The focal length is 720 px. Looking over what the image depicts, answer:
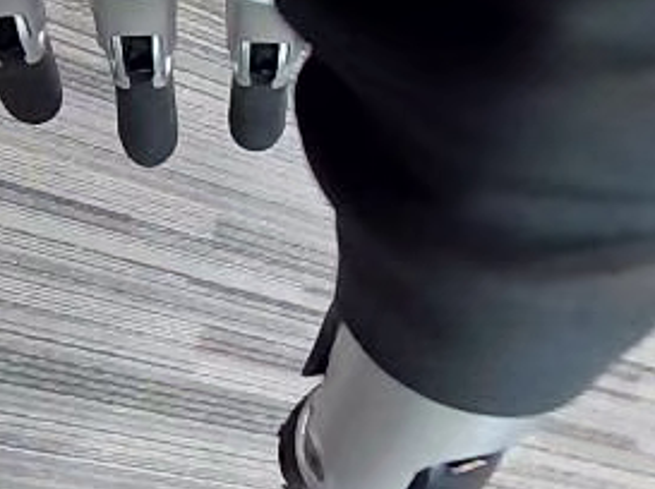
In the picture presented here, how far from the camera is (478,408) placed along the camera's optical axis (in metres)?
0.09

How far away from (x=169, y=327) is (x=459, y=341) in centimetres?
50.8

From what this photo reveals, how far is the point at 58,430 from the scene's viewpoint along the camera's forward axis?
0.51 metres

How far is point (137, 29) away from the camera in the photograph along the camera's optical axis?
15.1cm

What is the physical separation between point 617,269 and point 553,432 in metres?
0.75

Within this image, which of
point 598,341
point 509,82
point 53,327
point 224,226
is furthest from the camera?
point 224,226

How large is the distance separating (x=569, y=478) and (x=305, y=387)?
1.061ft

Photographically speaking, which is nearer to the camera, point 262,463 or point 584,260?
point 584,260

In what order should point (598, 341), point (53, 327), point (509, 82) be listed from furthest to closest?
point (53, 327)
point (598, 341)
point (509, 82)

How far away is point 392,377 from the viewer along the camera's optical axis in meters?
0.09

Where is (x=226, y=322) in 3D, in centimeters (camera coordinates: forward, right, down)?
(59.6, -8.5, 6.7)

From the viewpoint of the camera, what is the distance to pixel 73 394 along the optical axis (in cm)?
51.6

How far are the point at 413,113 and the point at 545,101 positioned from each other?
0.01 m

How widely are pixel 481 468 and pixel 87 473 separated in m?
0.47

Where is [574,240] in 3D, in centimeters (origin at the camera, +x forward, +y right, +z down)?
(7.0, 2.3, 0.0)

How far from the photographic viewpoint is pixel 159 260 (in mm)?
573

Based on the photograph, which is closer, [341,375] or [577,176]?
[577,176]

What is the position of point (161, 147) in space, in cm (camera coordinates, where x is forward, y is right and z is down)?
(19.3, -4.6, -2.7)

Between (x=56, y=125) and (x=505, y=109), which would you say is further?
(x=56, y=125)

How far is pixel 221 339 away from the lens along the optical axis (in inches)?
23.24

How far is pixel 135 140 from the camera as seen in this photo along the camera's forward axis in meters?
0.19

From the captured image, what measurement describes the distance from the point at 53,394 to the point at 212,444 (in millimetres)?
135

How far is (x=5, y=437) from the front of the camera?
485 millimetres
